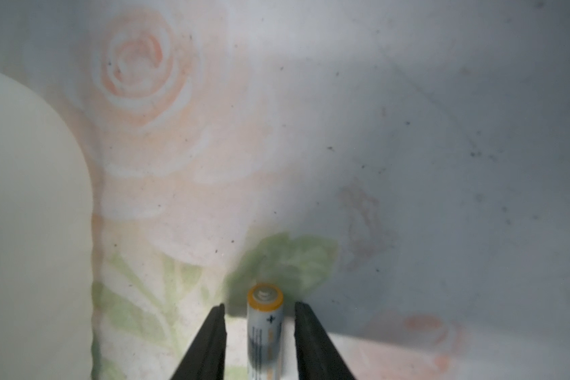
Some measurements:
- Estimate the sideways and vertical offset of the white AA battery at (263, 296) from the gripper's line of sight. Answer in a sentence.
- Aiming the tool tip at the white AA battery at (263, 296) without moving forward requires 4 mm right and 10 mm up.
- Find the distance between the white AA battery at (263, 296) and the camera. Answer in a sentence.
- The z-distance from the camera to the white AA battery at (263, 296) is 90 mm.
